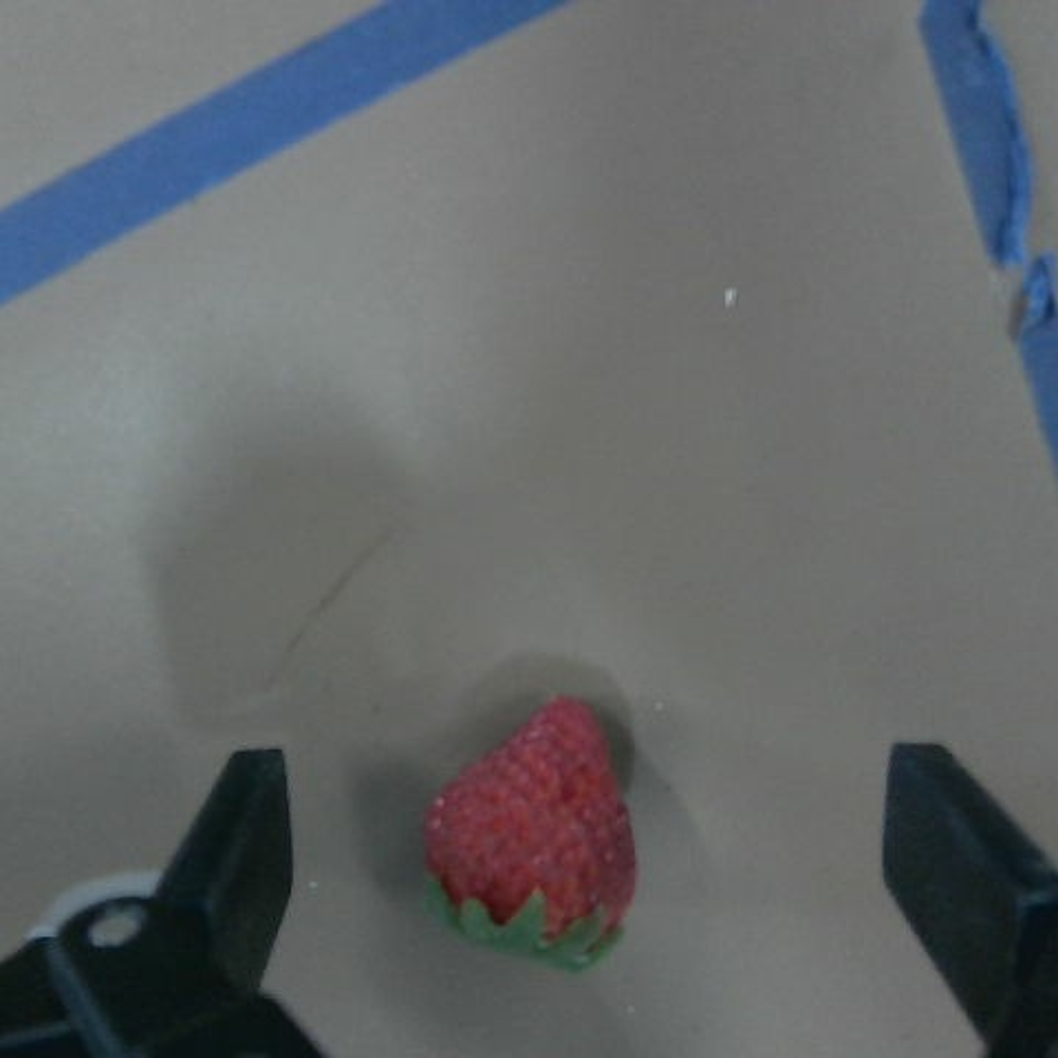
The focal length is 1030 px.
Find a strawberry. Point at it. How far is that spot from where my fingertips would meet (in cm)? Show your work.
Where the fingertips would meet: pixel (586, 775), depth ~ 15.9 cm
Strawberry: pixel (530, 849), depth ~ 14.0 cm
Forward = object depth - fingertip depth = 14.0 - 15.9 = -1.9 cm
Right of the fingertips ~ -0.9 cm
Down from the fingertips ~ 0.5 cm
Distance = sqrt(forward**2 + right**2 + down**2) = sqrt((-1.9)**2 + (-0.9)**2 + 0.5**2) = 2.2 cm
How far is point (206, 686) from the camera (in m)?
0.154
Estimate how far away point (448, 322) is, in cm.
14.1
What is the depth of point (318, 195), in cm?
13.4
